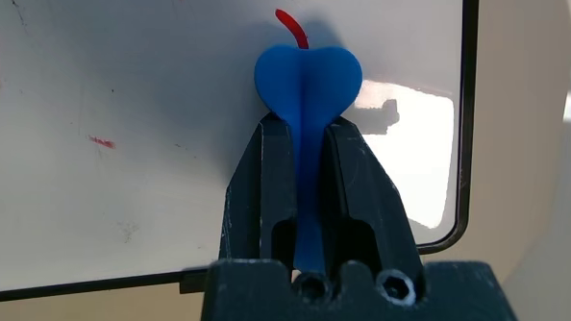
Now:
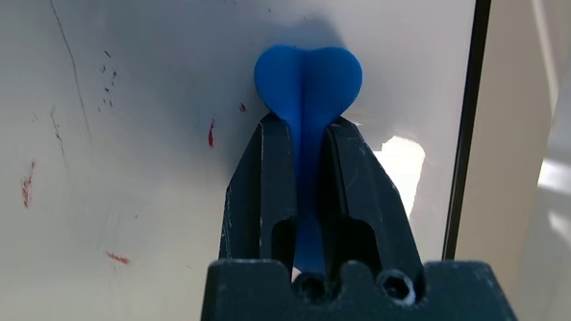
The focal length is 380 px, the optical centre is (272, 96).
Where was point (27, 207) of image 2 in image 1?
out of view
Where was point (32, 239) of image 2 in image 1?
[9, 128]
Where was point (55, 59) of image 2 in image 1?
out of view
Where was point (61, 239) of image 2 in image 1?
[38, 124]
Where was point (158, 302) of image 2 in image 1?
[152, 186]
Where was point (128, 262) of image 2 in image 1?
[113, 143]
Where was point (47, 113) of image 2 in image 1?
out of view
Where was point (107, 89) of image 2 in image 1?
out of view
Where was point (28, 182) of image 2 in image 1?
out of view
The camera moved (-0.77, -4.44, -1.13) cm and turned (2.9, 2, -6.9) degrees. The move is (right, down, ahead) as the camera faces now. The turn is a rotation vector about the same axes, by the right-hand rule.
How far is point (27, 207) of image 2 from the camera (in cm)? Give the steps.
In image 1: out of view, so can't triangulate
Depth by eye ~ 12.7 cm
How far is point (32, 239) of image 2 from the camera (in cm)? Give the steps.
In image 1: (9, 128)
Lens distortion: small
With the camera's turn undone = (9, 128) rotated by (-2.9, -2, 6.9) degrees = (-15, 115)
Parallax in y = 115 - 239 = -124 px
Pixels from centre = 115 - 96 = 19 px
Depth = (focal length * move down - pixels from centre * move ahead) / parallax = (380 * (-4.44) - 19 * (-1.13)) / (-124) = (-1687.2 - (-21.47)) / (-124) = -1665.73 / (-124) = 13.4 cm
